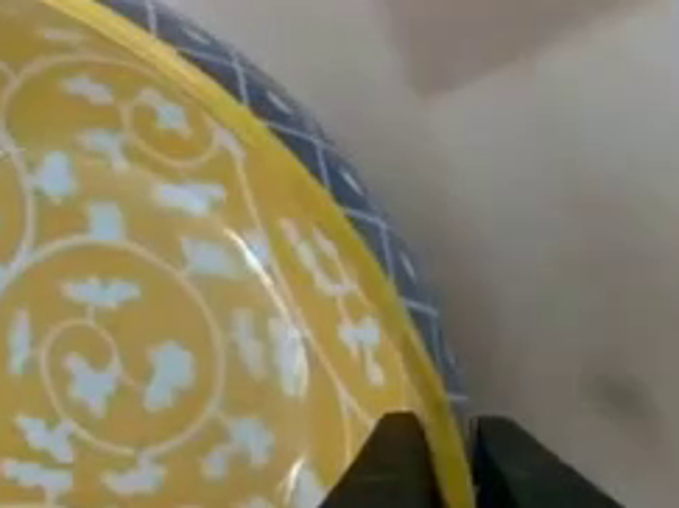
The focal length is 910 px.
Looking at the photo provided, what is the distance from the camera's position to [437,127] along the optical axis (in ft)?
0.455

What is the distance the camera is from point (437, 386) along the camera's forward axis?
8.4 cm

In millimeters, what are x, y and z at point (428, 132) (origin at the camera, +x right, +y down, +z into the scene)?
(14, -18, 139)

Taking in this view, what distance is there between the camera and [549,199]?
13.2cm

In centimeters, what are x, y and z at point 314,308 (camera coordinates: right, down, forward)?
(-0.3, 0.8, 12.7)

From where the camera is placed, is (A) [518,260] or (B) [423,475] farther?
(A) [518,260]

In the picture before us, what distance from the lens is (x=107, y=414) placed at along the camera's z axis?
0.138 meters

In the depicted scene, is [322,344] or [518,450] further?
[322,344]

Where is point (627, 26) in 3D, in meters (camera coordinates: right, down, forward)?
(0.040, -0.032, 0.127)

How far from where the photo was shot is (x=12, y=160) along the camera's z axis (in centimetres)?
13.0

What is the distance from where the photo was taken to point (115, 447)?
13.7 cm

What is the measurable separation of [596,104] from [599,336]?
0.033m

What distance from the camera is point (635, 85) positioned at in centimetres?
12.7

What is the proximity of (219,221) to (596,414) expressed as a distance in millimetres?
61

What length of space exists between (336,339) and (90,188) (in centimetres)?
4.1

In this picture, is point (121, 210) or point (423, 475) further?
point (121, 210)

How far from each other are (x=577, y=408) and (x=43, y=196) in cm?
8.3

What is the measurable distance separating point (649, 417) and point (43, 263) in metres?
0.091

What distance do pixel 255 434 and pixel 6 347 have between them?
1.59 inches

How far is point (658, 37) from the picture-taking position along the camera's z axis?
12.6 cm

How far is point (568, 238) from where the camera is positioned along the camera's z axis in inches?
5.18
